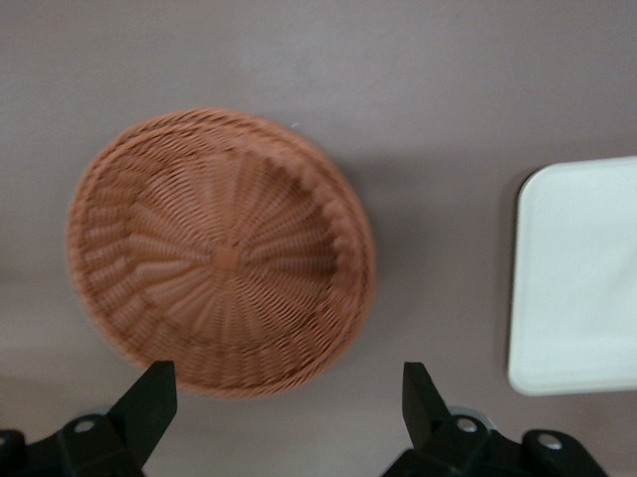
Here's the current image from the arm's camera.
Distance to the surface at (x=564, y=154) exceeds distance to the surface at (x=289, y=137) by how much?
Around 5.4 centimetres, I think.
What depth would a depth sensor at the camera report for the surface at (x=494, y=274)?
It's about 41.4 centimetres away.
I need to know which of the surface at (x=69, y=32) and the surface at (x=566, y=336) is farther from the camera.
The surface at (x=566, y=336).
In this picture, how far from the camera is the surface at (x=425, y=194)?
38.9 centimetres.
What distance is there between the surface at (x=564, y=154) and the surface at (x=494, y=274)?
I'd say 13.7 centimetres.
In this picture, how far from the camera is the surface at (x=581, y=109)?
About 35.9 centimetres.
